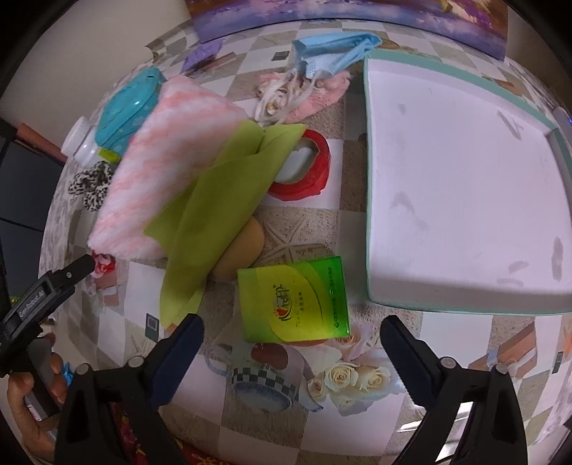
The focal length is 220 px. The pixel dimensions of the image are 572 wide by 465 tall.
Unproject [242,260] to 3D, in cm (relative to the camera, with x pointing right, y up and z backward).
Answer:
(-3.1, -0.6, -14.3)

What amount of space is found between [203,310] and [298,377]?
0.284 feet

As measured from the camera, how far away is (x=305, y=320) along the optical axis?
118mm

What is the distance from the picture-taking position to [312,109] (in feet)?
0.47

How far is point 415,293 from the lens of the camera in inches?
4.89

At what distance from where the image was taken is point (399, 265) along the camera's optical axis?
5.10 inches

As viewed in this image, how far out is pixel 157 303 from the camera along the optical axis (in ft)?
0.55

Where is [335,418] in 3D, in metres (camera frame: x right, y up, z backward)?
(0.032, -0.119, -0.122)

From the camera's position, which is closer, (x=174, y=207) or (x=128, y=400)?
(x=128, y=400)

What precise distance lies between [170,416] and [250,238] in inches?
7.71

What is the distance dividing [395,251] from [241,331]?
4.68 inches

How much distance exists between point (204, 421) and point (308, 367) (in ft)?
0.37

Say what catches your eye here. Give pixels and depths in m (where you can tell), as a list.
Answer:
- tan sponge (243, 250): 0.142 m
- lime cloth (222, 200): 0.132 m
- pink cloth (161, 168): 0.111 m
- red tape roll (304, 168)

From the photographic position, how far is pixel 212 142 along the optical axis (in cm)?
12.7

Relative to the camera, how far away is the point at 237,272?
13.2 centimetres

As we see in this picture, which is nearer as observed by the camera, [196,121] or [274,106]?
[196,121]

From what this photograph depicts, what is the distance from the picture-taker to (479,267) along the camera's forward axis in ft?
0.38

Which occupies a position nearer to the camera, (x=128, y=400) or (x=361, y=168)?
(x=128, y=400)
